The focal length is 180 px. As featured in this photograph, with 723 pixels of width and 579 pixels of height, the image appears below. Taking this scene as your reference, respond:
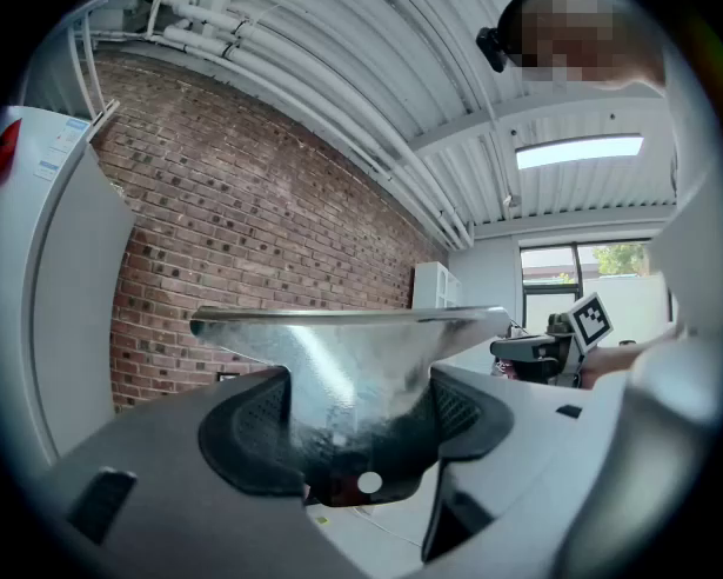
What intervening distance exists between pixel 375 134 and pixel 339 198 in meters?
0.72

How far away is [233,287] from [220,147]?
2.503 ft

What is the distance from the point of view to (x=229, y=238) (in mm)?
733

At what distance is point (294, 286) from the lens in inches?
39.04

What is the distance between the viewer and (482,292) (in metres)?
2.44

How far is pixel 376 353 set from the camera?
7.7cm

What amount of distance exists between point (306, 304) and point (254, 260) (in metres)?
0.39

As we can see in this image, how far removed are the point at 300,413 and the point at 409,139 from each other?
1.98 meters

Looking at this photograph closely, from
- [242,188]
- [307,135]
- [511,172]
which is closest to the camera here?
[242,188]

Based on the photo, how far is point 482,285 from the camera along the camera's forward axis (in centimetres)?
245.8

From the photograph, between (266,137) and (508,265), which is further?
(508,265)

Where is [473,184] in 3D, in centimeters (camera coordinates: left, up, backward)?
(-137.9, 128.8, -176.3)

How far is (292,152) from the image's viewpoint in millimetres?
926

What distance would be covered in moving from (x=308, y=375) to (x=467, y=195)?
106.03 inches

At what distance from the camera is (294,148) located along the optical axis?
36.79 inches

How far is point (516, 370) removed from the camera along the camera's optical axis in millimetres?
241

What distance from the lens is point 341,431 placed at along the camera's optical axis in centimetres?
7.6

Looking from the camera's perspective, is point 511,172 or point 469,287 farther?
point 469,287

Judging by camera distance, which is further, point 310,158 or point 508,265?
point 508,265

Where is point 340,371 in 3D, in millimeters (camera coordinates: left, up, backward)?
(9, -36, -75)

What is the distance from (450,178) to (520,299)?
1.96 meters

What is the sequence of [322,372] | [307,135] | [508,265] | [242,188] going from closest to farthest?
[322,372] < [242,188] < [307,135] < [508,265]

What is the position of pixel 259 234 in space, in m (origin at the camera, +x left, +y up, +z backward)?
(0.542, 0.287, -0.838)
